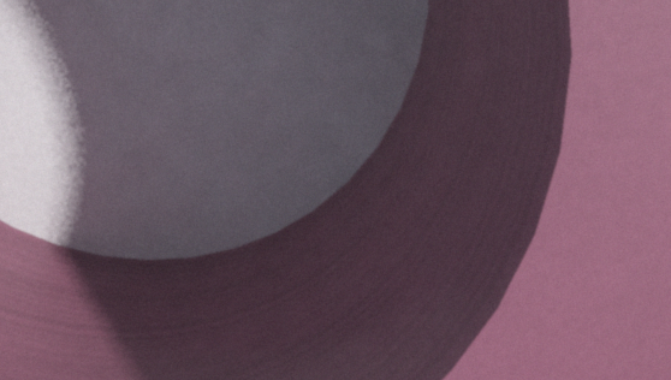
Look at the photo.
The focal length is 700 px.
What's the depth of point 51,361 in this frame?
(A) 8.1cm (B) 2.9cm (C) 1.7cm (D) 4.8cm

(A)

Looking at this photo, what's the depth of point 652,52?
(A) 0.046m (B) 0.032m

(A)

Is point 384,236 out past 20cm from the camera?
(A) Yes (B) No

(B)

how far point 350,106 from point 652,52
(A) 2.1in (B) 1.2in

(A)

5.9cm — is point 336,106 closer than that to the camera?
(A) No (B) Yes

(A)

